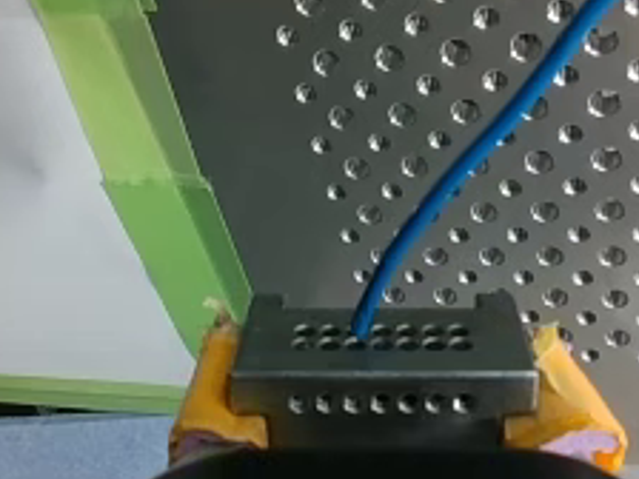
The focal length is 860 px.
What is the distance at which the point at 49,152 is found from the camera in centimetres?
33.0

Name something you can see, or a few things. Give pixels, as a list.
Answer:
- thin blue cable [529,86]

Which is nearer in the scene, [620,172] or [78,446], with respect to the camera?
[620,172]

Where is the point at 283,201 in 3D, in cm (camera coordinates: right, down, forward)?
(-1.3, -1.4, 31.3)

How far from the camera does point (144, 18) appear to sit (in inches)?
10.81

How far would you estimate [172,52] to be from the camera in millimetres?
281

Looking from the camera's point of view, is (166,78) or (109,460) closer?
(166,78)

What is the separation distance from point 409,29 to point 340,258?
4.01 inches

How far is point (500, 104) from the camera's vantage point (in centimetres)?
25.9

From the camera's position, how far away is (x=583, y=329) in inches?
12.45

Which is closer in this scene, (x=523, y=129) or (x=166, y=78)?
(x=523, y=129)

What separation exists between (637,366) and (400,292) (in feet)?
0.309

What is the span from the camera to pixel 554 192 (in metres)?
0.277

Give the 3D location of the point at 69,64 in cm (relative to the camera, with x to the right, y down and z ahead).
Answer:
(-8.4, -5.9, 29.6)

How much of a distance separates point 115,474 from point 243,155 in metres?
0.246

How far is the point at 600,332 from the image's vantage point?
0.314 meters

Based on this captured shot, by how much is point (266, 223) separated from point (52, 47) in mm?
95

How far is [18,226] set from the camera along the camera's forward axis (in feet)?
1.206
